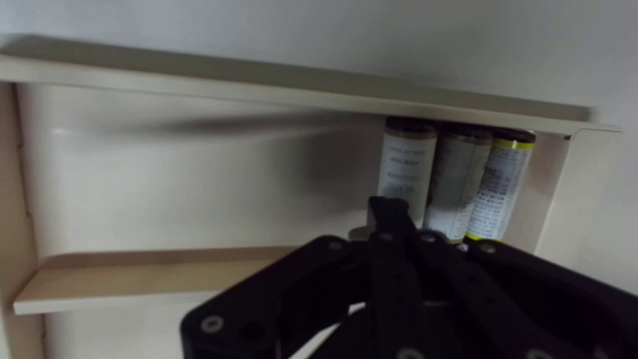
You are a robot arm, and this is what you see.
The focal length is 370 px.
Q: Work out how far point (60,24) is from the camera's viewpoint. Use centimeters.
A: 13.0
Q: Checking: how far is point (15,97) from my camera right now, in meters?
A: 0.132
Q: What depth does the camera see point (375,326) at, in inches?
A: 3.1
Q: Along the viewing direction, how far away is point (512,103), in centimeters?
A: 19.5
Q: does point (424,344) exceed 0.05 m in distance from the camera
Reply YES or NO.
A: YES
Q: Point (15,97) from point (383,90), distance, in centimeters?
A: 14.5
